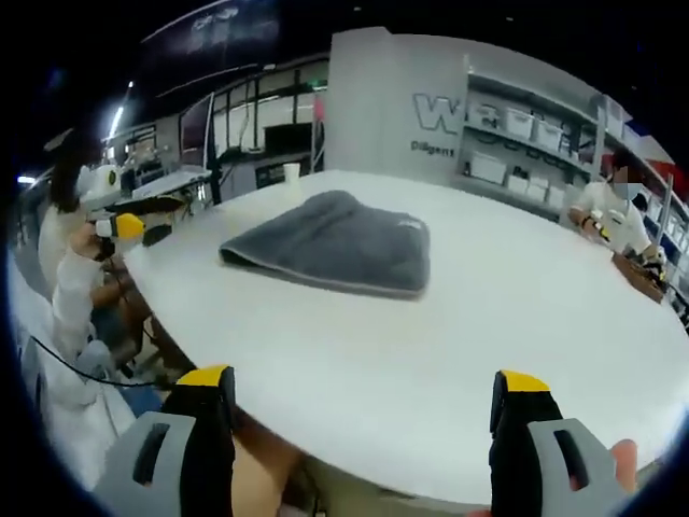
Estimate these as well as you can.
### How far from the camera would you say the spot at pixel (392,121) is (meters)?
Approx. 2.323 meters

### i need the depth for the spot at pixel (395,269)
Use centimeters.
Approx. 32.1 centimeters

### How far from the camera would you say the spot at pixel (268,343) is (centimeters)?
Approx. 23.6 centimeters

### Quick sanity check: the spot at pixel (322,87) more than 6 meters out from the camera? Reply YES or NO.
NO

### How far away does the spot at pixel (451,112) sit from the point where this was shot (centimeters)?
Approx. 201.8 centimeters

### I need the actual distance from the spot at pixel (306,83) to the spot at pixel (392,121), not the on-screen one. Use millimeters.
Approx. 1736 millimeters

